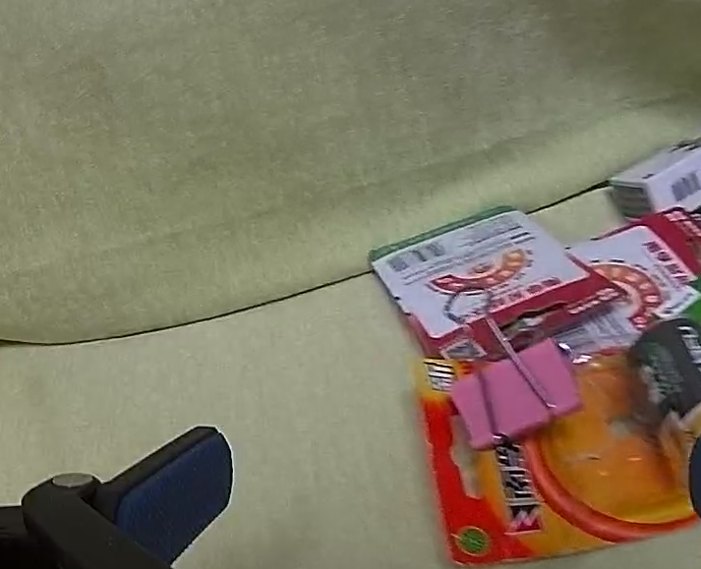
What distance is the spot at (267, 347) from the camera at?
342mm
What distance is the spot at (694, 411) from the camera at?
216mm
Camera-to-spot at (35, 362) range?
374mm
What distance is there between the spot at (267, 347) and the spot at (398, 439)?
90mm
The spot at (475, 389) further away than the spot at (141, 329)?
no
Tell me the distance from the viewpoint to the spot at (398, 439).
280mm
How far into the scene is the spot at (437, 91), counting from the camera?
329mm
